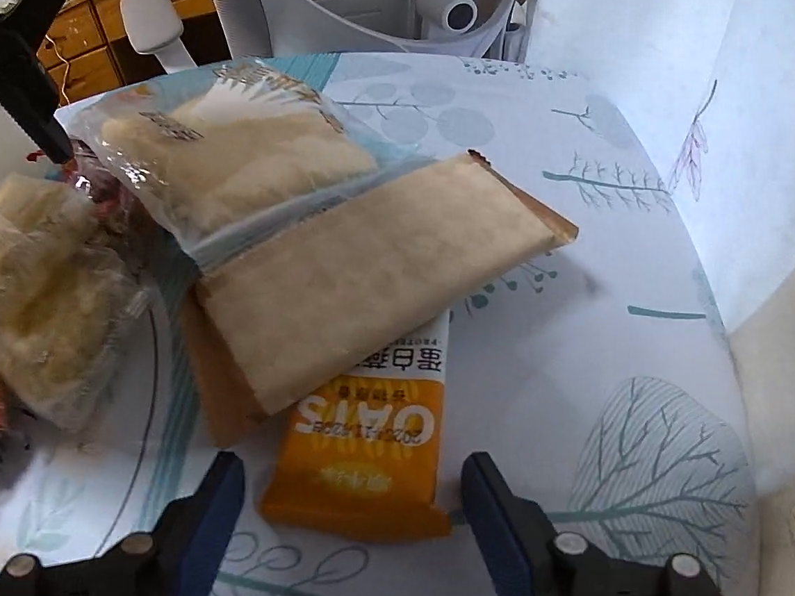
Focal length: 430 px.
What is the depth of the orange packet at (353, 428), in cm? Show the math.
Physical span ≈ 4.3 cm
Endpoints: (286, 429), (442, 427)
Span in pixels = √((442 − 286)² + (429 − 427)²) = 156 px
Distance = focal length × physical span / span in pixels = 430 × 4.3 / 156 = 11.9 cm
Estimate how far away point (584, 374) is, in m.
0.14
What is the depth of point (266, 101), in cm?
16.6
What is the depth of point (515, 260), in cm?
12.4
